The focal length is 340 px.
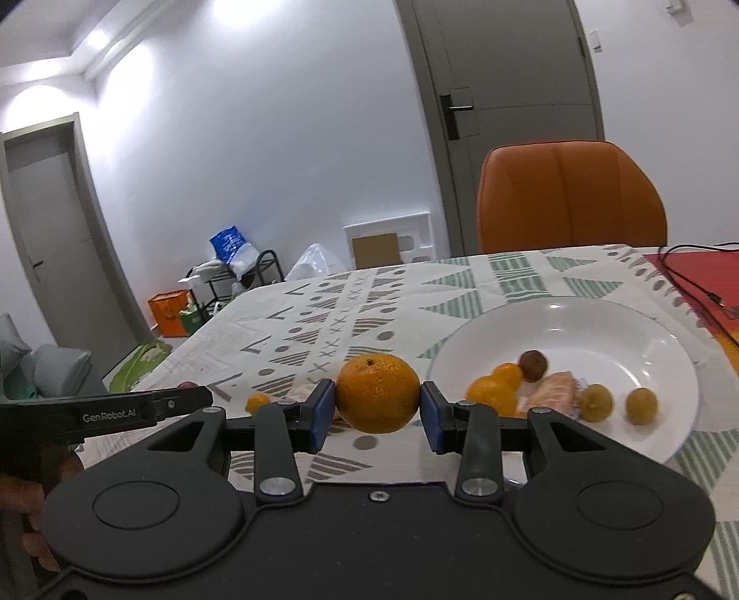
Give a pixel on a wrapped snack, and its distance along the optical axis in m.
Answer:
[557,393], 0.211 m

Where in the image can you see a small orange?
(257,402)

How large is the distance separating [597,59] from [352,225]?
1.552 metres

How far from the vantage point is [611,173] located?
2.051ft

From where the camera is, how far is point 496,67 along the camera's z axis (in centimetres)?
127.0

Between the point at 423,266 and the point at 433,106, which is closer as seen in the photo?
the point at 423,266

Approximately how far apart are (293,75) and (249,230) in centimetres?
95.0

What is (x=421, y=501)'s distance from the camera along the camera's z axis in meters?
0.053

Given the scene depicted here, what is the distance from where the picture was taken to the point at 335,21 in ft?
4.226

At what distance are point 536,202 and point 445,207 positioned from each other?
101.0 centimetres

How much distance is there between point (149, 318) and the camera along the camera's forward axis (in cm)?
238.9

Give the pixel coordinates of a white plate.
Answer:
(559,307)

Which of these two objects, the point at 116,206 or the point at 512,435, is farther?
the point at 116,206

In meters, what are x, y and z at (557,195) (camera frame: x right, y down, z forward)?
(0.404, -0.249, 0.684)

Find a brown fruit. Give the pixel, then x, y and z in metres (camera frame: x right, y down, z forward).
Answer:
(534, 365), at (0.119, 0.047, 0.246)

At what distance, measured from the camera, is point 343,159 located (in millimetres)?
1651

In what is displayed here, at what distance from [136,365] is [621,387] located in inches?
107.31

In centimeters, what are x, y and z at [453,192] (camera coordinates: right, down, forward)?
(36.1, -55.6, 161.4)

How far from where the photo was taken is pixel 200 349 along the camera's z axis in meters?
0.453

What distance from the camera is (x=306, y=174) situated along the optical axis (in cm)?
172.5

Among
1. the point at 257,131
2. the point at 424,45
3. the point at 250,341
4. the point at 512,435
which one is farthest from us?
the point at 257,131
